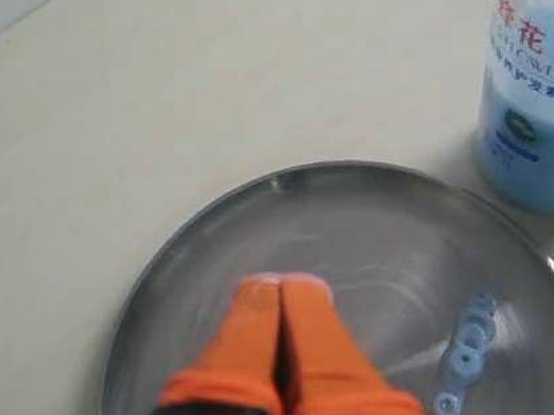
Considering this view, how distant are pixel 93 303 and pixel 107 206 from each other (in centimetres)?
6.7

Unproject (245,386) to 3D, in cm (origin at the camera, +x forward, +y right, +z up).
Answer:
(8.3, -0.4, -2.2)

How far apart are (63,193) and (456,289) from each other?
26.4 cm

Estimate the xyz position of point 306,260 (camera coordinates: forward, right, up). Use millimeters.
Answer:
(391, 18, -31)

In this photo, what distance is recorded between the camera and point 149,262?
0.40 metres

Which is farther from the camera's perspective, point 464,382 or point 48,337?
point 48,337

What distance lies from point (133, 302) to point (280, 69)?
19.4 centimetres

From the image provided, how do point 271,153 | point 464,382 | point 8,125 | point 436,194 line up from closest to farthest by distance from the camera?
point 464,382
point 436,194
point 271,153
point 8,125

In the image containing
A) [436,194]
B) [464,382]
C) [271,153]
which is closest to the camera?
[464,382]

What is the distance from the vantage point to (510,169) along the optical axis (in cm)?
35.5

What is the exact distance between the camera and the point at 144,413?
36.4 centimetres

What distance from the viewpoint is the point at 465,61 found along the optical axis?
0.44 m

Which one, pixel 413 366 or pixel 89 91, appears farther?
pixel 89 91

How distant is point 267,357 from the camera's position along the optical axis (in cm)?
9.1

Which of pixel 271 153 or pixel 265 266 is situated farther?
pixel 271 153

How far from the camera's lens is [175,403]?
79mm

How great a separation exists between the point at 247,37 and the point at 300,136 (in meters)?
0.10

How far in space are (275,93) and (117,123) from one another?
0.381ft

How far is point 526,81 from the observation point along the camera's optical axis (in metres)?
0.29

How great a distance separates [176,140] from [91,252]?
0.09 m

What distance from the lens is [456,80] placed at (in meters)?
0.43

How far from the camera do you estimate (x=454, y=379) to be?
347 mm

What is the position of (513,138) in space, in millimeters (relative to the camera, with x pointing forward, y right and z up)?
(333, 120, 35)
